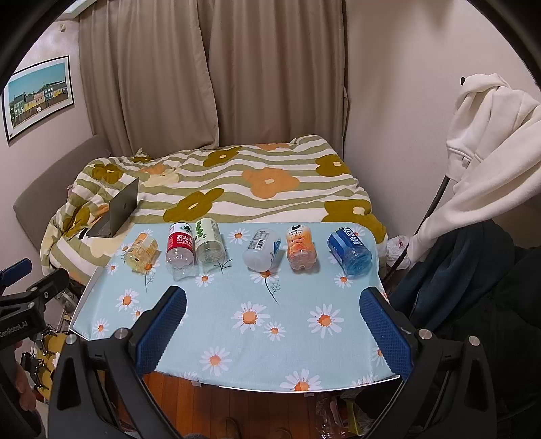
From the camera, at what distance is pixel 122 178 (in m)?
1.067

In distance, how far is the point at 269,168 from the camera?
115.9cm

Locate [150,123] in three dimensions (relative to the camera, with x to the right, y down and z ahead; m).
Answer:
(-1.031, -0.913, 1.382)

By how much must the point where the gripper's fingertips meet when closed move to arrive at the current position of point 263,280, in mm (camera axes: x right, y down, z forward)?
(-17, 66, 288)

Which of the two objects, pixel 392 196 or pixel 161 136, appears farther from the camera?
pixel 161 136

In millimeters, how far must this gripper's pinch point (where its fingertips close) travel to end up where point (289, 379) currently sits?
242

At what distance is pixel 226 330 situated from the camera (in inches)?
13.18

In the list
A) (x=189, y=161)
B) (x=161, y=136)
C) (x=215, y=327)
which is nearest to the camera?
(x=215, y=327)

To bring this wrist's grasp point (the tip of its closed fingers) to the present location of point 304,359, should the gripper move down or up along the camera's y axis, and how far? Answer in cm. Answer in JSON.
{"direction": "down", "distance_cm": 17.5}

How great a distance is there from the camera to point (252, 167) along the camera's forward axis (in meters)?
1.142

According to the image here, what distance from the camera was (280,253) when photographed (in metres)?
0.468

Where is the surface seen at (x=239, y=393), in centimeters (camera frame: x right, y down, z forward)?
(-15.6, 80.0, 77.4)

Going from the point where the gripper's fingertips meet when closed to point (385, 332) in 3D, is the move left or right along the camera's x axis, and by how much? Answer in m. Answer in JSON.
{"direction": "right", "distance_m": 0.053}

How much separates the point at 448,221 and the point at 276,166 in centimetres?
106.5

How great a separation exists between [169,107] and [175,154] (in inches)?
16.05

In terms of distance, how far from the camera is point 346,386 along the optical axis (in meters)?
0.243

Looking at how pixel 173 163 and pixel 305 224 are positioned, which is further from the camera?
pixel 173 163

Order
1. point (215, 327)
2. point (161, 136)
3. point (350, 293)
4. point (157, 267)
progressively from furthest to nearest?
1. point (161, 136)
2. point (157, 267)
3. point (350, 293)
4. point (215, 327)

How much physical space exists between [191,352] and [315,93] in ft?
5.656

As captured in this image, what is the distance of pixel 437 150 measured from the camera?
1.766ft

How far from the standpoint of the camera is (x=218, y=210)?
855 mm

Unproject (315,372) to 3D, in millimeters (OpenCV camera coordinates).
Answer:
(71, 228, 270)

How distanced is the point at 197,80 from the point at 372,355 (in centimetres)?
165.1

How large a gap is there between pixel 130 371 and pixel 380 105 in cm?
126.0

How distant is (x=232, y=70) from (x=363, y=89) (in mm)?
931

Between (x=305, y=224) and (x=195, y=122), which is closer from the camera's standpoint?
(x=305, y=224)

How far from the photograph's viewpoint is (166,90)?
3.870 ft
